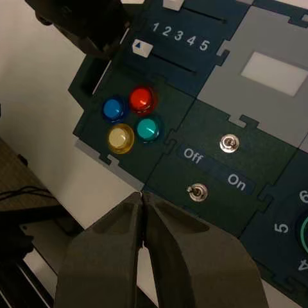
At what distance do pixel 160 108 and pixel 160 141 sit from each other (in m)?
0.035

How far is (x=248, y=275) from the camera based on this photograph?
0.073 metres

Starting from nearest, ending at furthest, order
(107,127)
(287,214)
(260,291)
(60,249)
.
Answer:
(260,291), (287,214), (107,127), (60,249)

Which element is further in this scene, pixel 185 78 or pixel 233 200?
pixel 185 78

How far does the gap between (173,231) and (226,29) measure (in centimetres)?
24.2

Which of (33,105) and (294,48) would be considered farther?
(33,105)

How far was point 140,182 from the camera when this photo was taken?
284mm

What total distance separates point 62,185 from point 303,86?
338mm

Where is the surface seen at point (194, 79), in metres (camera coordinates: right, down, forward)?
(0.039, -0.074, 0.278)

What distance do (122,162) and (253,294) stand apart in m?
0.231

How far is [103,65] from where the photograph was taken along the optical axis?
0.319 m

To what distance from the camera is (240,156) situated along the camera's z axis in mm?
256

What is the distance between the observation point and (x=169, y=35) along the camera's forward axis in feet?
0.955

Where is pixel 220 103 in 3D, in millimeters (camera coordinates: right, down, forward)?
(62, -48, 267)

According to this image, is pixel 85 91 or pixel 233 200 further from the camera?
pixel 85 91

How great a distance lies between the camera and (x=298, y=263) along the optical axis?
0.232 metres

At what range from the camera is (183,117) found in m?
0.277

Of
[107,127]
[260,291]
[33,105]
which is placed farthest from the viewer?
[33,105]

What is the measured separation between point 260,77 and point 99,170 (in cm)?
24.6

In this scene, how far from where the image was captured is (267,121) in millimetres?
253

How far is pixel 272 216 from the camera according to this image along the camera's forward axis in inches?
9.53

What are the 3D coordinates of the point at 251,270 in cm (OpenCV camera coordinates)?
(2.5, 3.0, 7.3)

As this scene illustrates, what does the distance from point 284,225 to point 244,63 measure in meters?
0.148
